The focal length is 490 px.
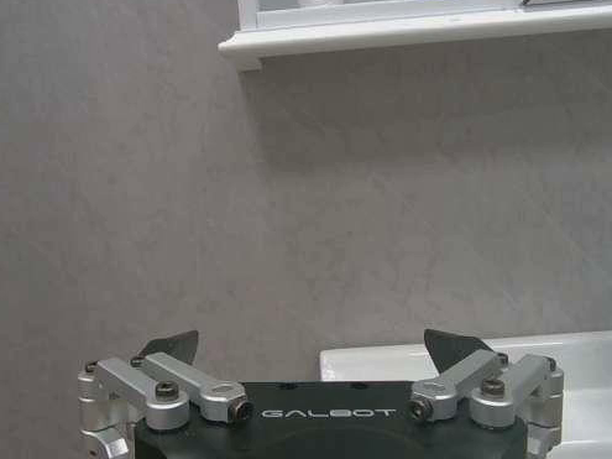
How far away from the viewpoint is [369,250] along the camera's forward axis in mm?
679

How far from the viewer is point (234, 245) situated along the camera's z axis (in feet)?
2.206

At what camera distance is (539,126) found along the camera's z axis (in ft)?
2.100

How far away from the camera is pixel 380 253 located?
0.679 metres

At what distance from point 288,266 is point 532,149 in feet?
1.175

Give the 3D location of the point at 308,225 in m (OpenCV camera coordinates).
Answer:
(0.003, -0.005, 0.672)

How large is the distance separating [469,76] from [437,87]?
1.66 inches

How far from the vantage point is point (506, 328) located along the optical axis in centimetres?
69.1

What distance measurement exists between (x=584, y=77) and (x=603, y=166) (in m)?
0.120

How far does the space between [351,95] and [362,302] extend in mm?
283

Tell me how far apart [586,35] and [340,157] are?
31.4 cm

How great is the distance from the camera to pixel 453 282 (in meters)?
0.688

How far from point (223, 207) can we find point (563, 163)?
45.5cm

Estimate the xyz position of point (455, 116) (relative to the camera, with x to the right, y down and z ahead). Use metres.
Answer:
(0.193, -0.146, 0.637)

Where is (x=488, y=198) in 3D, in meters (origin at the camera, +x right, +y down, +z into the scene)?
(0.244, -0.042, 0.661)

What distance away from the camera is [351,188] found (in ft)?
2.170

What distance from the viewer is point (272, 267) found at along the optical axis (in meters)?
0.681

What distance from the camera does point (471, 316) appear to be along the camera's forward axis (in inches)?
27.40
